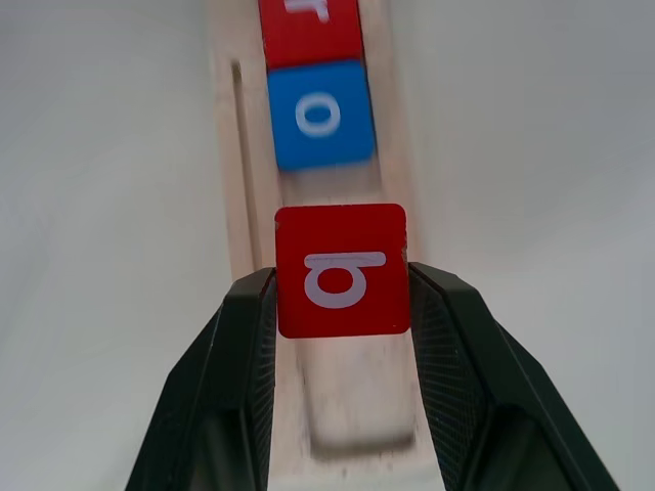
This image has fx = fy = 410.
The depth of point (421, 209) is 136 millimetres.
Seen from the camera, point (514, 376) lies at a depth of 61 millimetres.
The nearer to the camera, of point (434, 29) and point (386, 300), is point (386, 300).
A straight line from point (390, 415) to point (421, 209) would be 71 millimetres long.
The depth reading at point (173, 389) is 62 millimetres.
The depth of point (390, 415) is 137 millimetres.
